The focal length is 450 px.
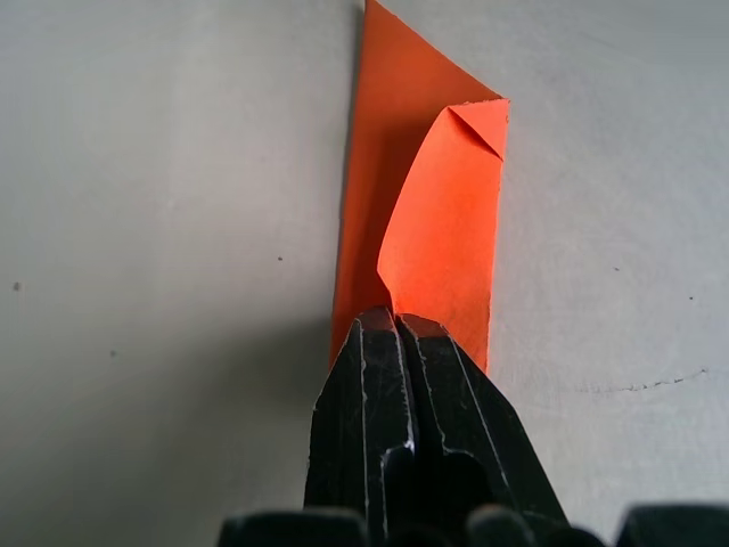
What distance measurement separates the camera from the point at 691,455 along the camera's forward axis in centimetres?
10.7

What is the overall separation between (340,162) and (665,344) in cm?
10.2

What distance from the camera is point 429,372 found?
0.071 meters

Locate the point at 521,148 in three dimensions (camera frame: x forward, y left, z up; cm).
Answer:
(13.8, -4.9, 3.8)

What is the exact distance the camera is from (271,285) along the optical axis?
103mm

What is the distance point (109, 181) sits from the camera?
0.102m

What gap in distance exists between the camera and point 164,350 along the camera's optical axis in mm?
91

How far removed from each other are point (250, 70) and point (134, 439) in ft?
0.324

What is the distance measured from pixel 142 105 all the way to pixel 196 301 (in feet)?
0.177

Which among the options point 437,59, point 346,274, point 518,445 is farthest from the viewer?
point 437,59

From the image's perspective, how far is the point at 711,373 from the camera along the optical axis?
0.392ft

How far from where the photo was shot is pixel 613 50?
0.573 feet

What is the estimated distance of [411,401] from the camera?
6.6 cm

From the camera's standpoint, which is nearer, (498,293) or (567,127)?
(498,293)

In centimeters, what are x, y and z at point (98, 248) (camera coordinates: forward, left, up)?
(9.5, 5.8, 0.5)

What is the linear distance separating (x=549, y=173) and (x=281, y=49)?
0.090 metres

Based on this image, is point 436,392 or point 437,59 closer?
point 436,392

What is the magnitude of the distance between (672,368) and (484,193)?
0.225ft

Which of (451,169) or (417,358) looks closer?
(417,358)

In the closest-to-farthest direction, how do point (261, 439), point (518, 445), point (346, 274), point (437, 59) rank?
point (518, 445) → point (261, 439) → point (346, 274) → point (437, 59)

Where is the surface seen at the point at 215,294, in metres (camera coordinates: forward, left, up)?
(0.098, 0.033, -0.005)

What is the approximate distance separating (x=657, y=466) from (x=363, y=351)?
0.082 meters

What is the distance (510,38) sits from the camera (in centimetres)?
16.2
